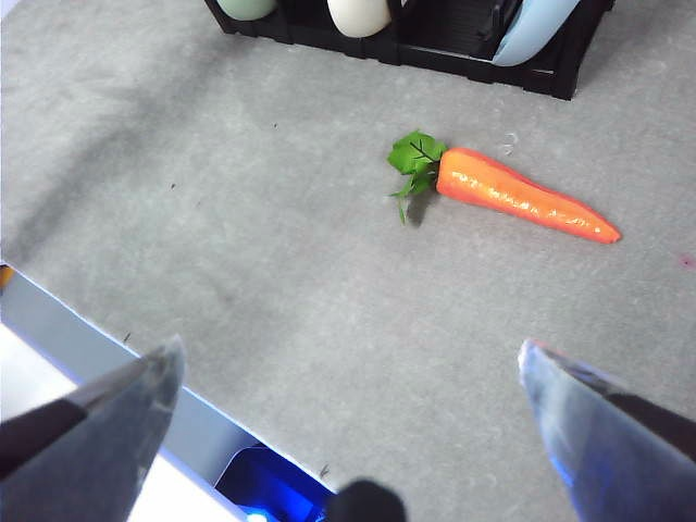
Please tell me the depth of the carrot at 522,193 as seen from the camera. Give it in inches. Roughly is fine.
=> 14 inches
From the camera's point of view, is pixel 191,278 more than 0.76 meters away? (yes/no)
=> no
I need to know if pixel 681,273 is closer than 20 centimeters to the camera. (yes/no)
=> no
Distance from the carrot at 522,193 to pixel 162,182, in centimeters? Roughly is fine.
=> 35 centimeters
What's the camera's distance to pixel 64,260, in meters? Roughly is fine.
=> 0.49 meters
